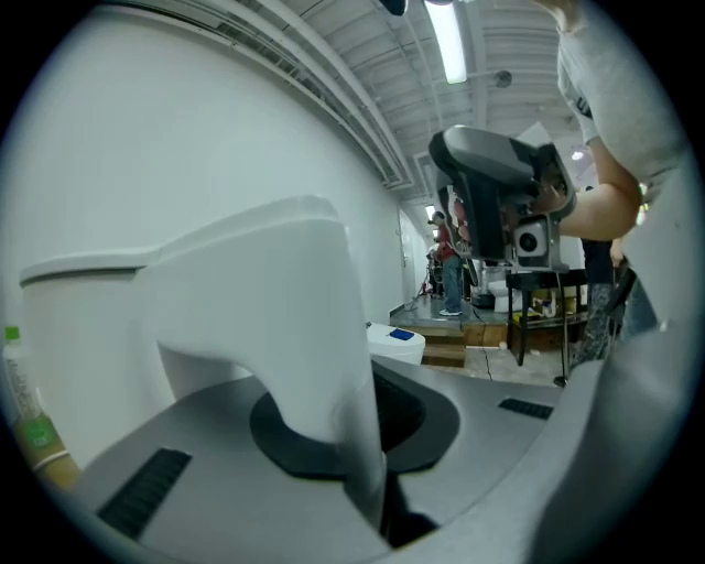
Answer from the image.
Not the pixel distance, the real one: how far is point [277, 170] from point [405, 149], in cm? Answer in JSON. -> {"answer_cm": 183.1}
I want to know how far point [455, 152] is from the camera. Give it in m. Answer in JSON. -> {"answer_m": 0.074}
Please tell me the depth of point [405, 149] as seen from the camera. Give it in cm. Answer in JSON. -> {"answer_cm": 176.3}
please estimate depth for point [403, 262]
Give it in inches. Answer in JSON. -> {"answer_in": 106.8}
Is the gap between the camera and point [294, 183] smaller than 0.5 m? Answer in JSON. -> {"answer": false}
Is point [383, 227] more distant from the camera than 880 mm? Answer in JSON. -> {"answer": true}
